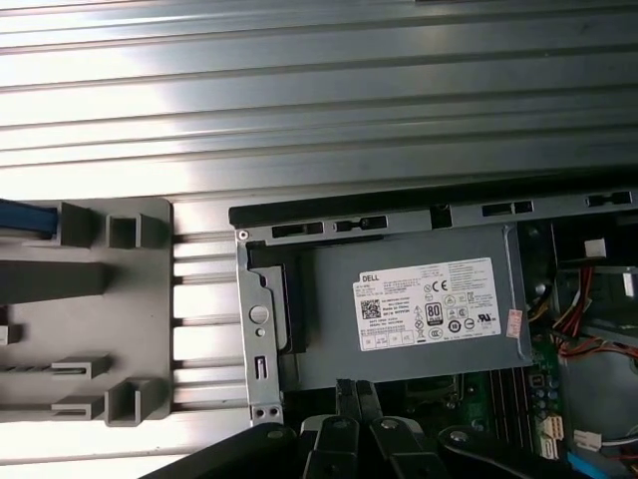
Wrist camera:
| closest between the surface at (x=451, y=23) and the surface at (x=378, y=227) | The surface at (x=378, y=227) |
| closest between the surface at (x=516, y=275) and the surface at (x=206, y=309) | The surface at (x=516, y=275) |
| the surface at (x=312, y=141) distance from viewpoint | 15.0 inches |
| the surface at (x=71, y=459) distance from viewpoint | 14.5 inches |
